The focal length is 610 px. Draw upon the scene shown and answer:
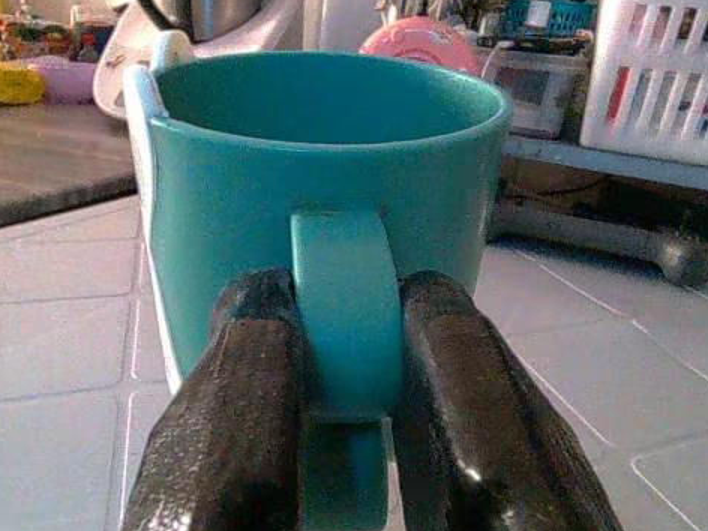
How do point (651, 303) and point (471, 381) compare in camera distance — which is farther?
point (651, 303)

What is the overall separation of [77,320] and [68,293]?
0.125 feet

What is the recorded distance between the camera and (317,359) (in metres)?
0.081

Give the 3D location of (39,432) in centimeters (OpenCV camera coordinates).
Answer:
(-12.2, 6.5, 22.4)

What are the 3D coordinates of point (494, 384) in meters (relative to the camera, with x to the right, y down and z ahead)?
(0.015, 0.013, 0.067)

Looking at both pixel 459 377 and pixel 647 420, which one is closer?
pixel 459 377

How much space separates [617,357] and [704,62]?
300 millimetres

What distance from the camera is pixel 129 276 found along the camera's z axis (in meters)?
0.376

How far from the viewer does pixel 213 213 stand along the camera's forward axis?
107 mm

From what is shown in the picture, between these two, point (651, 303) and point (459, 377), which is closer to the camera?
point (459, 377)

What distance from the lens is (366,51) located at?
1.927 ft

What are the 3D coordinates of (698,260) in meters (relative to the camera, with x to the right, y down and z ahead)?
(0.256, -0.004, 0.471)

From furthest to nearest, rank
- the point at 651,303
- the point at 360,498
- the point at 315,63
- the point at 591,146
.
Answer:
the point at 591,146
the point at 651,303
the point at 315,63
the point at 360,498

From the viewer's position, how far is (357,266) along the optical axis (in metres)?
0.090

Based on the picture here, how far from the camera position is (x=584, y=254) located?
529mm

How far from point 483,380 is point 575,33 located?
74.8cm

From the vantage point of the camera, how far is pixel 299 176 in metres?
0.099

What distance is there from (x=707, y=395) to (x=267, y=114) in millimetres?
283

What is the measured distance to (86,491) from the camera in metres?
0.200

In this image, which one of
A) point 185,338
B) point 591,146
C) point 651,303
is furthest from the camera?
point 591,146

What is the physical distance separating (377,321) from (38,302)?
0.997ft

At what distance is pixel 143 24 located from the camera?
888 mm

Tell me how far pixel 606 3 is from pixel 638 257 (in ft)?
0.723
